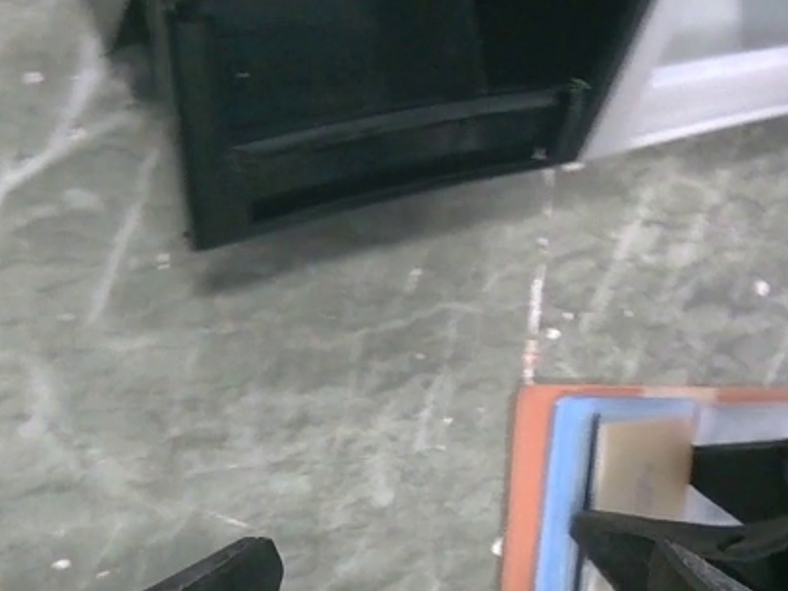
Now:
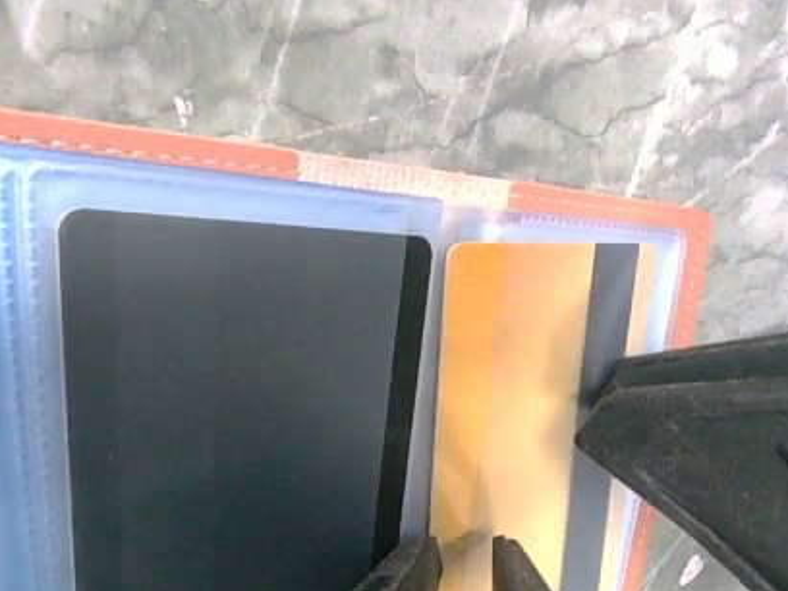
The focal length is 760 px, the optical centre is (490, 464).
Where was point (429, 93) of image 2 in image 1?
[691, 347]
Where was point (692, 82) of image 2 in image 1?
out of view
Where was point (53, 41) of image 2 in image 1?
[588, 329]
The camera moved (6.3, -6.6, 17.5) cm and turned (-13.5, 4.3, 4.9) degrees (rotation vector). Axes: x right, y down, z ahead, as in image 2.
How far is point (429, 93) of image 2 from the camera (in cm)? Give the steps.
In image 1: (691, 347)
Lens distortion: small
Without the rotation = (691, 347) rotated by (13.5, -4.3, -4.9) degrees = (623, 141)
Shift in x = 623 - 429 = 194 px
Pixels from centre = 623 - 490 = 133 px
Depth = (focal length * move right - pixels from centre * move ahead) / shift = (760 * 6.3 - 133 * 17.5) / 194 = (4788 - 2327.5) / 194 = 2460.5 / 194 = 12.7 cm
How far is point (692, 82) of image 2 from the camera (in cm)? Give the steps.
In image 1: out of view, so can't triangulate
Estimated depth: about 15.7 cm
